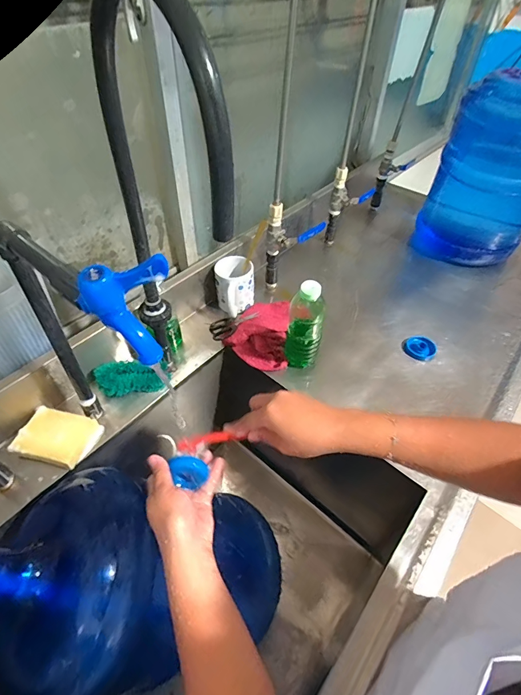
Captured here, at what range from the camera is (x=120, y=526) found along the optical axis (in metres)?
0.479

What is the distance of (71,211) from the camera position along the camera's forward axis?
63.4 cm

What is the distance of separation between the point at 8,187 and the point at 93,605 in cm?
57.9

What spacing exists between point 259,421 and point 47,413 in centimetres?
38.2

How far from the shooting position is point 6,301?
1.626 feet

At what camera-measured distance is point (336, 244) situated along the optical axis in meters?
0.997

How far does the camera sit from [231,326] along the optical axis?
0.746 m

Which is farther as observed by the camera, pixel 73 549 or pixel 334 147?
pixel 334 147

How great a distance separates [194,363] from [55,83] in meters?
0.506

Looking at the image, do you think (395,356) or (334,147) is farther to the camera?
(334,147)

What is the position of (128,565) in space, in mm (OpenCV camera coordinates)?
(-154, 251, 455)

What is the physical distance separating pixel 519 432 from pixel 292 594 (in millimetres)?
633

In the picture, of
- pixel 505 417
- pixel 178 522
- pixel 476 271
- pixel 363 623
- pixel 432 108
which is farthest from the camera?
pixel 432 108

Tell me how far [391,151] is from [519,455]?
34.98 inches

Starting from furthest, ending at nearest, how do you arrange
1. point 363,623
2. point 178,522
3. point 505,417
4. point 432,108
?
point 432,108
point 363,623
point 505,417
point 178,522

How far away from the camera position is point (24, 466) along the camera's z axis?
1.934ft

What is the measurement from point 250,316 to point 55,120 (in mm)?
457

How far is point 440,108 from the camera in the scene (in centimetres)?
147.4

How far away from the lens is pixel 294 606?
2.634 ft

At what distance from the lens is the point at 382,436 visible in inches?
16.01

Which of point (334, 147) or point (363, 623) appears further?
point (334, 147)

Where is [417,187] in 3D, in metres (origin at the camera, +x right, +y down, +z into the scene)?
(0.531, -0.542, 1.229)

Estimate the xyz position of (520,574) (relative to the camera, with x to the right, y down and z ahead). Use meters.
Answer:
(0.191, 0.165, 0.289)
